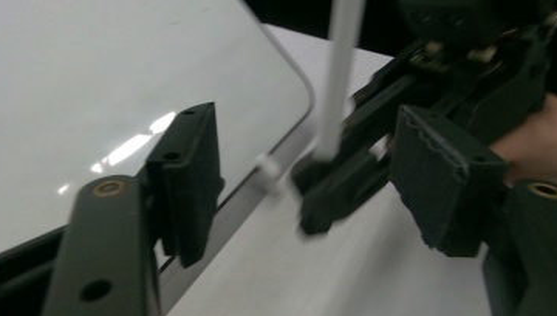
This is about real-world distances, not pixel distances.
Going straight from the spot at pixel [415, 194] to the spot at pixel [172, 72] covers 22.5 centimetres.
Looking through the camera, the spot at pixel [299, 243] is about 26.3 centimetres away.
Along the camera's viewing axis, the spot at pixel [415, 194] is 9.6 centimetres out.
